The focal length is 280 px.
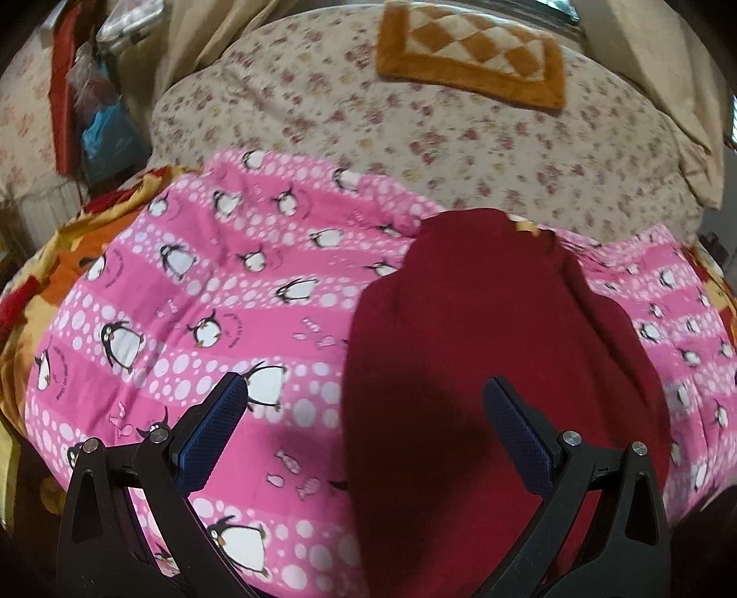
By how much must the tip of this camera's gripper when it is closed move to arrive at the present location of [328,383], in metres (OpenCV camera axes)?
(-0.032, 0.037, 0.110)

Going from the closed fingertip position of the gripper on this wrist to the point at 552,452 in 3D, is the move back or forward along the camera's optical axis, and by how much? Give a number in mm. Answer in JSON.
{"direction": "back", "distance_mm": 71}

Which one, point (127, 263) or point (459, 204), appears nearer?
point (127, 263)

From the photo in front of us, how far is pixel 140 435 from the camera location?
0.598ft

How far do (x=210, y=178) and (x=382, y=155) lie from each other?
0.307 m

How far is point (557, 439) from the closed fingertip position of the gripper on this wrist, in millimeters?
89

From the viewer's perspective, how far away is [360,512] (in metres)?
0.155

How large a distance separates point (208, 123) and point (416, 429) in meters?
0.681

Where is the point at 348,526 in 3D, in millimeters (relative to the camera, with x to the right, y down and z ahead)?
(-11, 162, 158)

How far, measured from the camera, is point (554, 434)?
2.64 inches

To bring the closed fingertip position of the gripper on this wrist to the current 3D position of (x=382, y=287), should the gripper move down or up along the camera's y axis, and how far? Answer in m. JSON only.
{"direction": "up", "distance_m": 0.050}

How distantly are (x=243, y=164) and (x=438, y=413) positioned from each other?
514mm

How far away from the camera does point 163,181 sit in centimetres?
38.1

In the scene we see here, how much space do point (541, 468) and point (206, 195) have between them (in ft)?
1.597

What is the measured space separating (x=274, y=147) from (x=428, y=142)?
0.955ft

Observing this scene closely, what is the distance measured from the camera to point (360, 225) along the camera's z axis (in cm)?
47.9

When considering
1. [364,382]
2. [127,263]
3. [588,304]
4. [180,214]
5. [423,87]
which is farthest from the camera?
[423,87]

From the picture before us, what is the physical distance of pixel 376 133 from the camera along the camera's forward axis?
1.509ft

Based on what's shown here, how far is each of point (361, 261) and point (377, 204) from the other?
121 millimetres

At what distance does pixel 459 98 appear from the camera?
41.2 cm

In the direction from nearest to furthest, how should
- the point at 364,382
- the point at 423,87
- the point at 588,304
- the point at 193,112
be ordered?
1. the point at 364,382
2. the point at 588,304
3. the point at 423,87
4. the point at 193,112

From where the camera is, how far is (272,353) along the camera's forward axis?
0.855 feet

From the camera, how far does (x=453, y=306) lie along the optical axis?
0.965ft

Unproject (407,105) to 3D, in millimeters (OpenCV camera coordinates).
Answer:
(80, -364, 432)

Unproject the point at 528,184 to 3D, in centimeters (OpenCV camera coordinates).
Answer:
(31.3, -22.5, 44.6)

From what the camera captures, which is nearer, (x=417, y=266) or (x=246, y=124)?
(x=417, y=266)

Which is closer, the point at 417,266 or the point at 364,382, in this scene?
the point at 364,382
